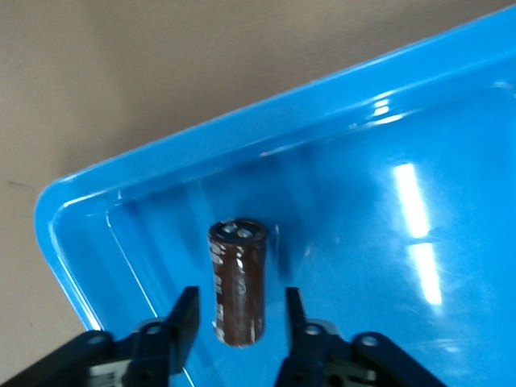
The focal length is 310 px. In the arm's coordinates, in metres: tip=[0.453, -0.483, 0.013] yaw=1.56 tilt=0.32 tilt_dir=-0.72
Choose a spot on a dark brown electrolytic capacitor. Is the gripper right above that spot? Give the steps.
Dark brown electrolytic capacitor: at (239, 282)
Where the gripper would land: (241, 315)
Gap right in the picture ≈ 0.002 m
Gap up in the picture ≈ 0.025 m
Picture right, in the arm's axes = (cos(yaw), sin(yaw)) = (cos(1.56), sin(1.56)) = (0.011, 1.000)
Picture up, in the arm's axes = (-sin(yaw), cos(yaw)) = (-1.000, 0.011)
Move = gap right × picture right + gap up × picture up = 0.002 × (0.011, 1.000) + 0.025 × (-1.000, 0.011) = (-0.025, 0.002) m
Goal = tip + move = (0.453, -0.483) + (-0.025, 0.002) = (0.428, -0.481) m
Length of the move = √((-0.025)² + 0.002²) = 0.025 m
Lined up (within 0.02 m)? 0.025 ≥ 0.02, so no
